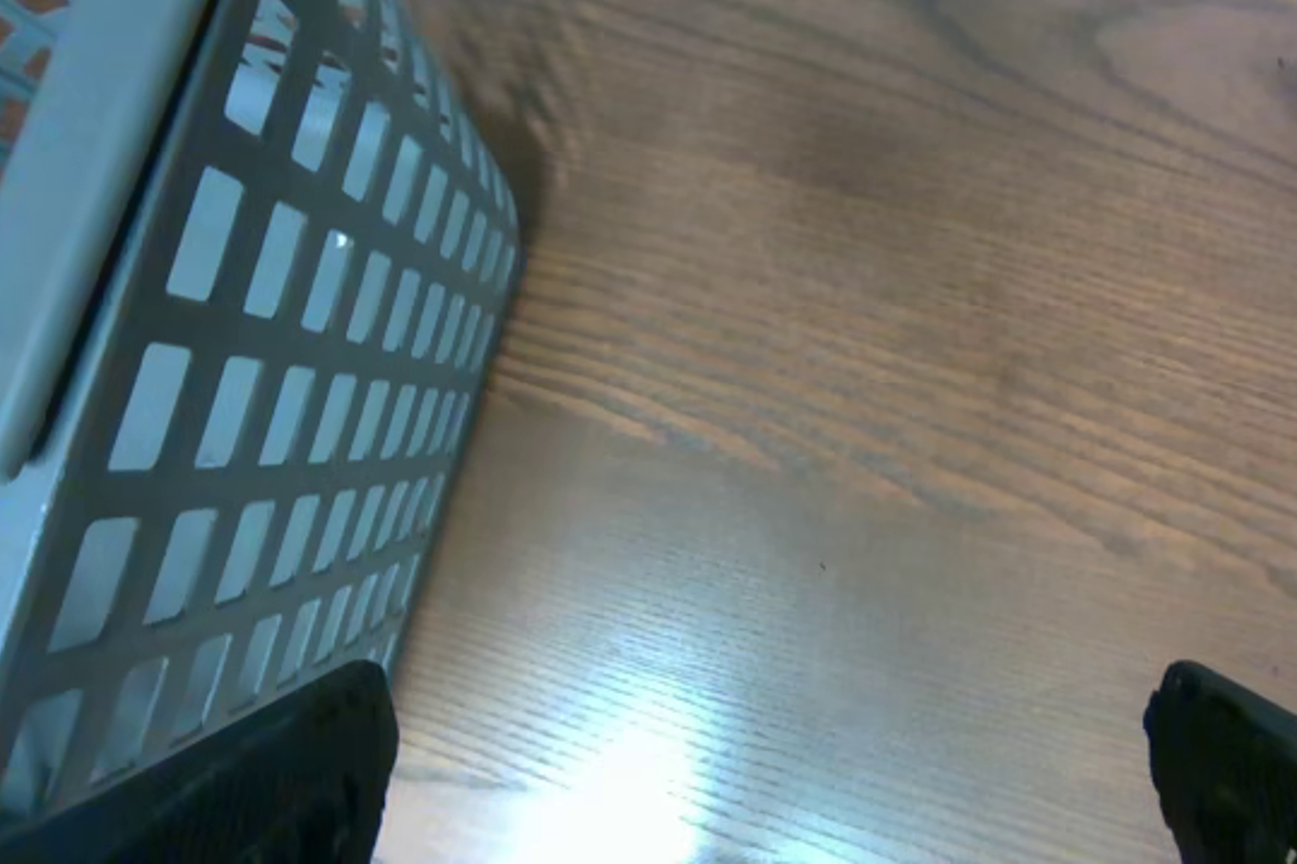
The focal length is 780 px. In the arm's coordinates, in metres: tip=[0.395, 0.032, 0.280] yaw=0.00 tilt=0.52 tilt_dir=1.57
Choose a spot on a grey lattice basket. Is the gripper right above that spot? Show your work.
Grey lattice basket: pixel (253, 330)
Where the gripper would land: (759, 539)
Error right in the picture ≈ -0.119 m
Error up in the picture ≈ 0.062 m
Picture right, in the arm's axes = (cos(yaw), sin(yaw)) = (cos(0.00), sin(0.00)) = (1.000, 0.000)
Picture up, in the arm's axes = (-sin(yaw), cos(yaw)) = (0.000, 1.000)
Move = error right × picture right + error up × picture up = -0.119 × (1.000, 0.000) + 0.062 × (0.000, 1.000) = (-0.119, 0.062) m
Goal = tip + move = (0.395, 0.032) + (-0.119, 0.062) = (0.276, 0.094) m
Distance to move = √((-0.119)² + 0.062²) = 0.134 m
Lined up (within 0.02 m)? 0.134 ≥ 0.02, so no
